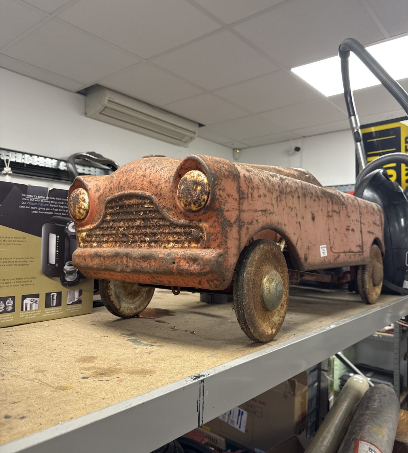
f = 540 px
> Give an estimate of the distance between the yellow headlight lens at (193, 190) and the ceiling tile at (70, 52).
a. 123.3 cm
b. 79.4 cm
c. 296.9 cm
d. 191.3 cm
d. 191.3 cm
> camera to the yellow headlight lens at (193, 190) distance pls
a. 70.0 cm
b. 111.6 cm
b. 111.6 cm
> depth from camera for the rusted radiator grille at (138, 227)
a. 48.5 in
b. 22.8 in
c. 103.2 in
a. 48.5 in
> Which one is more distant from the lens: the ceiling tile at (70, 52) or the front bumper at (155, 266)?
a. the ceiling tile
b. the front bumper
a. the ceiling tile
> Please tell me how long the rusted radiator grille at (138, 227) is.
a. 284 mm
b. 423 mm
a. 284 mm
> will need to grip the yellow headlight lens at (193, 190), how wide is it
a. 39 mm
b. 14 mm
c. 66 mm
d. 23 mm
c. 66 mm
